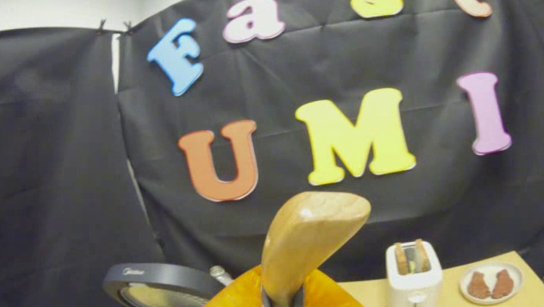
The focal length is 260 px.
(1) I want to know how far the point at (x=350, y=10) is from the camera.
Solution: 73.2 centimetres.
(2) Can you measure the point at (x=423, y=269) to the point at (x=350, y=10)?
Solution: 93.6 centimetres.
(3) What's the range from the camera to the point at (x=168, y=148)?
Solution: 92.0 centimetres.
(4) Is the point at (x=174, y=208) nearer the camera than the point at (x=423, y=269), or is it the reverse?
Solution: The point at (x=423, y=269).
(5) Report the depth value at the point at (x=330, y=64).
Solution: 77.8 centimetres.
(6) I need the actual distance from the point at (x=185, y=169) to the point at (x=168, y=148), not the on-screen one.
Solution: 11.7 centimetres.
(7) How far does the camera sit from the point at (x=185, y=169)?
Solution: 92.6 centimetres.
